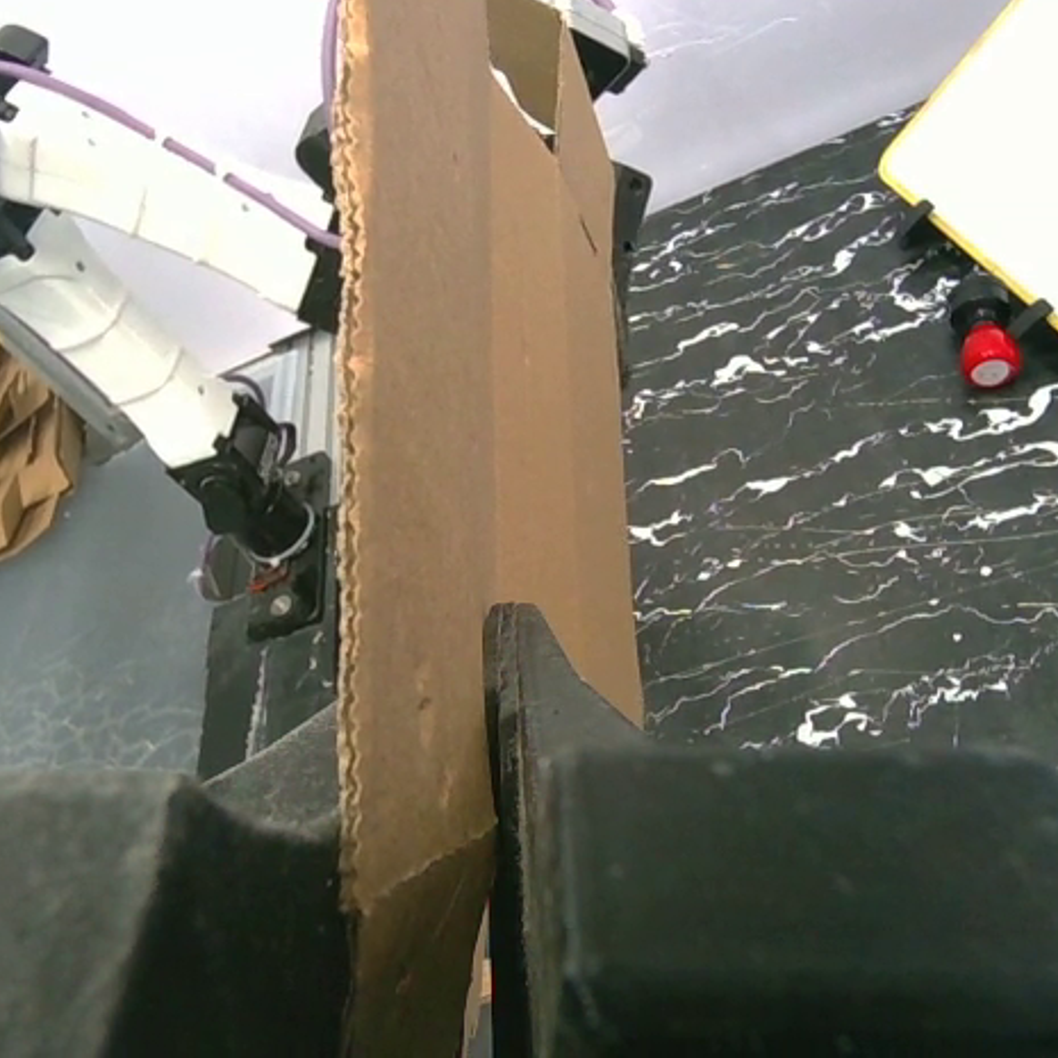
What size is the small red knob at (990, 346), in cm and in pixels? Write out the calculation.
True size ≈ 4.3 cm
Edge pixels: (990, 324), (990, 387)
Size in pixels = 387 - 324 = 63 px
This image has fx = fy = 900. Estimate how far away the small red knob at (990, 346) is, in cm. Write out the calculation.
Depth = focal length × true size / size in pixels = 900 × 4.3 / 63 = 61.4 cm
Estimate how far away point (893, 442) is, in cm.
61.7
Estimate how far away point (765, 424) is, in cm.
67.1
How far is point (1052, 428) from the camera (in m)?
0.576
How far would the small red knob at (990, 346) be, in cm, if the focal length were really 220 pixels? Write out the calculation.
Depth = focal length × true size / size in pixels = 220 × 4.3 / 63 = 15.0 cm
